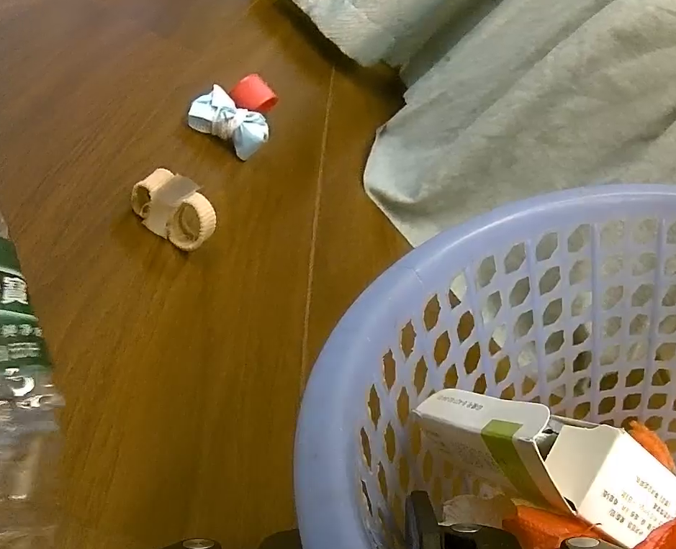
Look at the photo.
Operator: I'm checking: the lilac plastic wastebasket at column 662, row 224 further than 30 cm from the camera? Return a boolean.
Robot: false
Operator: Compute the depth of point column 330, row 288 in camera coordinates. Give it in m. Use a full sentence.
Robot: Point column 330, row 288 is at a depth of 0.348 m.
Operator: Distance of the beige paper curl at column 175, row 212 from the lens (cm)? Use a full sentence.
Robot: The beige paper curl at column 175, row 212 has a depth from the camera of 26.5 cm.
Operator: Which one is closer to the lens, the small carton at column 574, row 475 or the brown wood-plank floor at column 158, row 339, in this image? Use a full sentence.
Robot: Weighing the small carton at column 574, row 475 against the brown wood-plank floor at column 158, row 339 for camera distance, the nearer is the small carton.
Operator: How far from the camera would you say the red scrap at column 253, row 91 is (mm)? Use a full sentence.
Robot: In camera coordinates, the red scrap at column 253, row 91 has a depth of 402 mm.
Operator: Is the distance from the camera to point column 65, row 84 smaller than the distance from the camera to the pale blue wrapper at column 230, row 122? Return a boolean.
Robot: true
